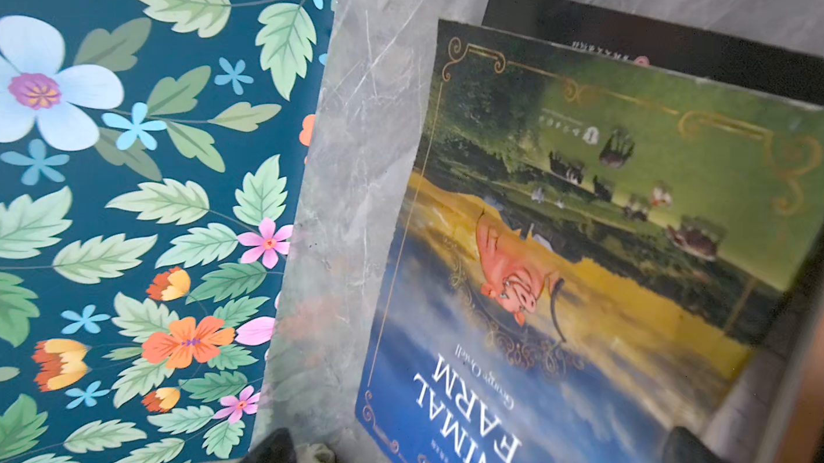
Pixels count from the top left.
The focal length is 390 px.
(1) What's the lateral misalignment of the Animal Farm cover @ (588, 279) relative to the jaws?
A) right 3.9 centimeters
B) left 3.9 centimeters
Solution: A)
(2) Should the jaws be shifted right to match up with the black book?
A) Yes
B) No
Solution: A)
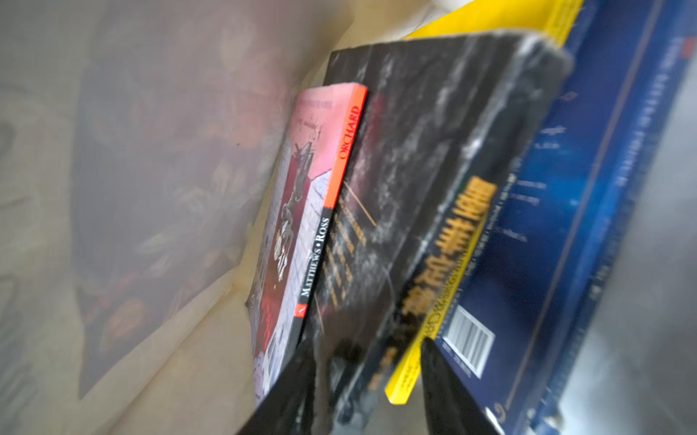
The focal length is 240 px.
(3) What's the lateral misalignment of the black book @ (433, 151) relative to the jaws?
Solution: Right 1.9 centimeters
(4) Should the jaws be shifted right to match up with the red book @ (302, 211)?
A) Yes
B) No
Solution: B)
